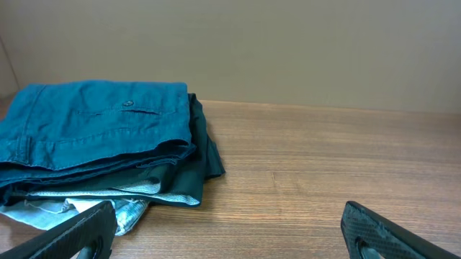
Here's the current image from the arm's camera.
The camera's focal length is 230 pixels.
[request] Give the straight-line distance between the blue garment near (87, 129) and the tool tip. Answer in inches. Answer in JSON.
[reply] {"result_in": 10.9}
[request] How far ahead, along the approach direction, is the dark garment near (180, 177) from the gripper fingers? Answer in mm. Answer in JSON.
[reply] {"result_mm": 161}
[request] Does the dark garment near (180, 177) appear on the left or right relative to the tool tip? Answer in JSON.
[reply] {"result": "left"}
